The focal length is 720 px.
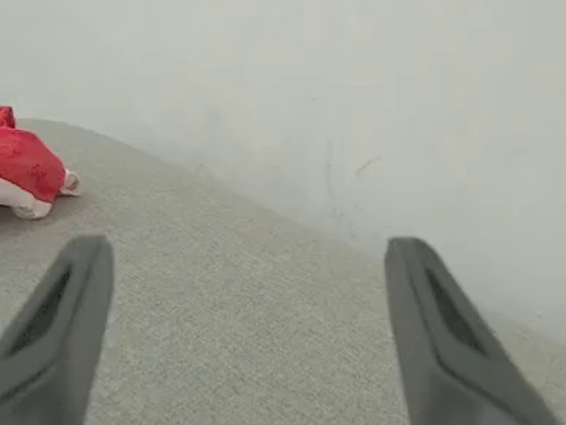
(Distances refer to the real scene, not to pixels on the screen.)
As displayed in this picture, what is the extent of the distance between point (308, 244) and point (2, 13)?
60.7 centimetres

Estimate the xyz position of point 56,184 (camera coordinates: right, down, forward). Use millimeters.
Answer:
(-146, -17, 455)

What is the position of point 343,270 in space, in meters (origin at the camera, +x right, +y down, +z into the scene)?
(0.037, 0.037, 0.461)

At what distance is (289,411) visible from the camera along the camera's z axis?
322 mm

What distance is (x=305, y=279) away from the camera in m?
0.43

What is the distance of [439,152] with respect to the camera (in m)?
0.57

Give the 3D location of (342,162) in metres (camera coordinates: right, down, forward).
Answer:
(0.051, -0.043, 0.635)

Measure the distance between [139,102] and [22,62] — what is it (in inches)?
8.66

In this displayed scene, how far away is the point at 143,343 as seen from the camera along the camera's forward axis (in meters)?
0.35

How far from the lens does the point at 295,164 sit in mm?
668

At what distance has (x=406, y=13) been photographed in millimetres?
545

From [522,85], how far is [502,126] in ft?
0.11

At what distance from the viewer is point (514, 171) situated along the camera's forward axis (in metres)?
0.54

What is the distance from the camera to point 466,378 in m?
0.08

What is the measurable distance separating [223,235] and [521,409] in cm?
39.6

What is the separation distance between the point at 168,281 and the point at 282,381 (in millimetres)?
100

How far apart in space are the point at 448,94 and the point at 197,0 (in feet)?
0.87

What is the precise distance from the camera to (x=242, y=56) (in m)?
0.66
